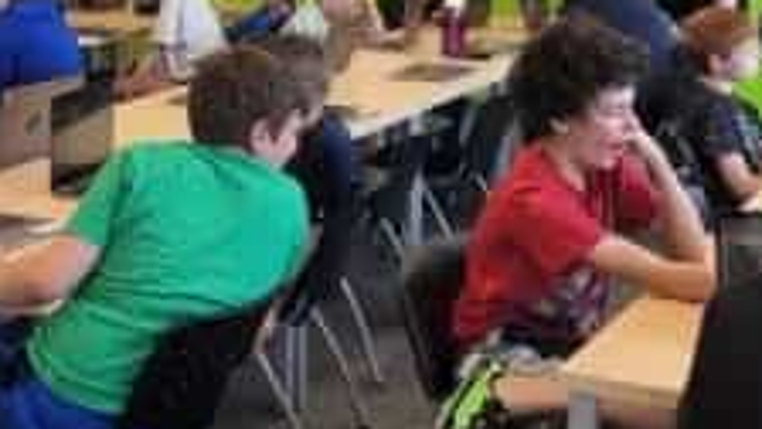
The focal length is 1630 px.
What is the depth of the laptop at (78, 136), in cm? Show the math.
Endpoints: (83, 81), (77, 193)
Actual size ≈ 25.9 cm
Size in pixels = sqrt((83 - 77)^2 + (193 - 81)^2) = 112 px
Depth = focal length * actual size / size in pixels = 1630 * 25.9 / 112 = 376.9 cm
